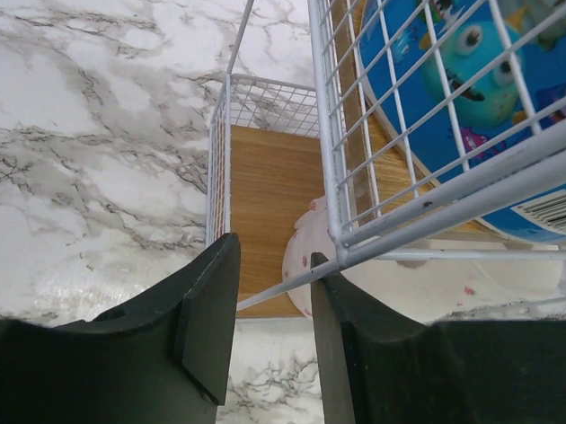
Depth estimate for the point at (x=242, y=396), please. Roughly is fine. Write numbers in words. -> Two hundred ninety-five millimetres
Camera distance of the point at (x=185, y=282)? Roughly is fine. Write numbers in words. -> One hundred three millimetres
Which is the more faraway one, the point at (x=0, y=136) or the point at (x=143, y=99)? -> The point at (x=143, y=99)
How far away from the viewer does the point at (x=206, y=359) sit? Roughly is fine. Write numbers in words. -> Ninety-four millimetres
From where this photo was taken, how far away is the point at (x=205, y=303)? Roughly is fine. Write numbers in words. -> Ninety-four millimetres
